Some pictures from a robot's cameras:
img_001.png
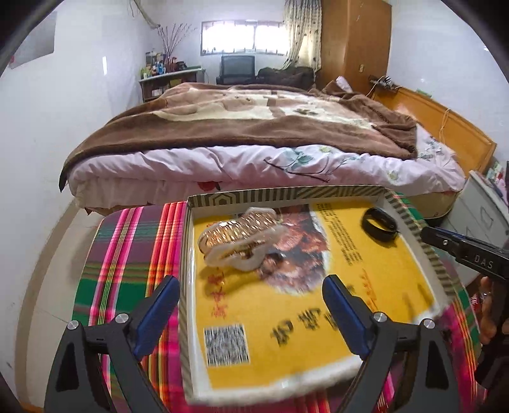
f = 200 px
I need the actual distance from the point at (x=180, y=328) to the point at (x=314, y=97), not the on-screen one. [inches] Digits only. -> 71
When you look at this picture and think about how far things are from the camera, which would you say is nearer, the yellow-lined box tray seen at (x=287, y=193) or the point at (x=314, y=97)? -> yellow-lined box tray seen at (x=287, y=193)
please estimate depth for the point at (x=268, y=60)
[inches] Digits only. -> 74
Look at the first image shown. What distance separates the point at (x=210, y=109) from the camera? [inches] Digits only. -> 29
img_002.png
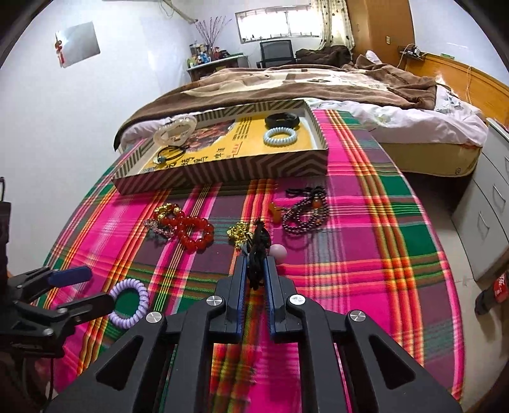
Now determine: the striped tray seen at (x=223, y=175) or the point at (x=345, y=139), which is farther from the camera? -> point at (x=345, y=139)
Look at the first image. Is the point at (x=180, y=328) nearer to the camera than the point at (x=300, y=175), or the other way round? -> point at (x=180, y=328)
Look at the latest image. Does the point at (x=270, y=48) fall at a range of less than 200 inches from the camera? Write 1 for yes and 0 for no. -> 1
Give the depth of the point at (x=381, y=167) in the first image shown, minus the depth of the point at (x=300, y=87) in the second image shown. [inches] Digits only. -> -9
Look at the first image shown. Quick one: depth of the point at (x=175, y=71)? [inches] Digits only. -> 70
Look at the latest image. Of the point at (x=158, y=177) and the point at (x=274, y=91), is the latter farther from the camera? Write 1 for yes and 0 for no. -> 1
